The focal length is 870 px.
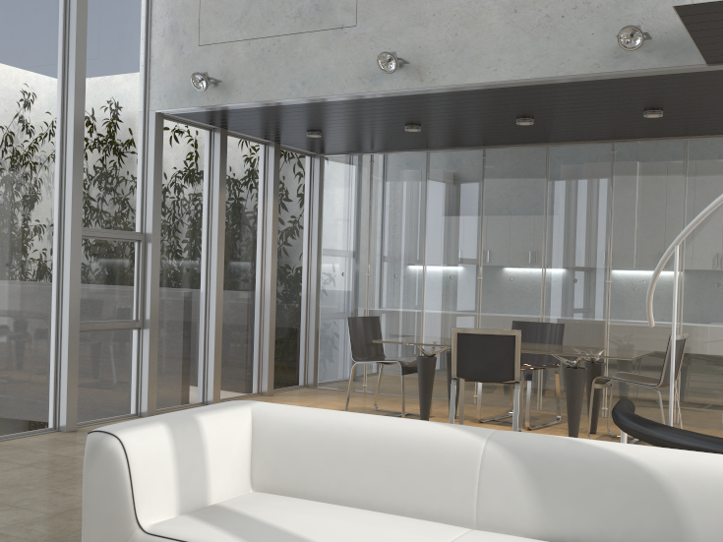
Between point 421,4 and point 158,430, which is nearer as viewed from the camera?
point 158,430

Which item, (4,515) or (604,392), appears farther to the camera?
(604,392)

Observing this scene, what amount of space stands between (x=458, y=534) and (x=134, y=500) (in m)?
1.16

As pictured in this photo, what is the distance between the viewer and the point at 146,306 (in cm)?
770

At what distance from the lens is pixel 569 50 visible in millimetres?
5926

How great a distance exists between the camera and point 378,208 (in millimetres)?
9707

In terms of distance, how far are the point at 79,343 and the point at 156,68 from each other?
8.16 feet

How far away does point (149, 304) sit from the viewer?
769 cm

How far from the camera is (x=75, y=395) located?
22.8 ft

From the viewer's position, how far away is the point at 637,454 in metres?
3.01

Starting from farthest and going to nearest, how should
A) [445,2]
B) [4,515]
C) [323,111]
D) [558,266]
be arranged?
[558,266] → [323,111] → [445,2] → [4,515]

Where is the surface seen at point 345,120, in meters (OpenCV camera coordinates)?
(-0.14, -1.35, 7.86)

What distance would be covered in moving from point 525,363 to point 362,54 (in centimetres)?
333

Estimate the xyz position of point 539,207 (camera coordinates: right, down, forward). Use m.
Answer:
(1.81, -0.65, 8.86)

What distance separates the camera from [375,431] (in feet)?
11.4

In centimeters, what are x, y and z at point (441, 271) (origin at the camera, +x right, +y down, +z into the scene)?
(86, 0, 935)

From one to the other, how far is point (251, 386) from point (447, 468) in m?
6.15

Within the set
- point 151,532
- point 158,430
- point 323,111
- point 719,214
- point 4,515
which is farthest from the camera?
point 719,214

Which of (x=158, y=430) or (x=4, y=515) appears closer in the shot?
(x=158, y=430)

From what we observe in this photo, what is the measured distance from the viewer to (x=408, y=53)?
651cm

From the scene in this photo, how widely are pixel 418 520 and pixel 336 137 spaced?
19.8ft

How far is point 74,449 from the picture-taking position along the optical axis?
6239 millimetres

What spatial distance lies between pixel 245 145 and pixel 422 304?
253cm
